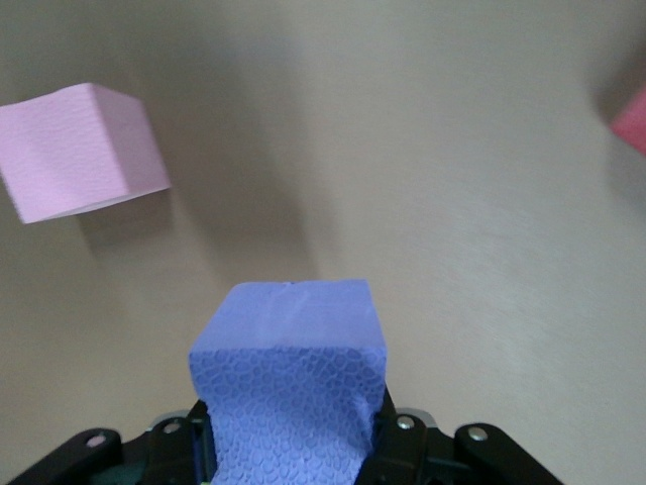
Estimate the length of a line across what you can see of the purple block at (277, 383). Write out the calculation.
Actual size ≈ 5.8 cm
Edges: (194, 386), (383, 381)
Size in the image = √((383 - 194)² + (386 - 381)²) = 189 px
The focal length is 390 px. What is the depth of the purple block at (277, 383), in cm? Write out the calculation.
Depth = focal length · actual size / size in the image = 390 · 5.8 / 189 = 12.0 cm
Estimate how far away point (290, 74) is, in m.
0.247
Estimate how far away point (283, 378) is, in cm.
11.8
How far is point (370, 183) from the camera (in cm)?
25.6
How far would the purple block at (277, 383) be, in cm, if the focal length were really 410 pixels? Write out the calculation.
Depth = focal length · actual size / size in the image = 410 · 5.8 / 189 = 12.6 cm
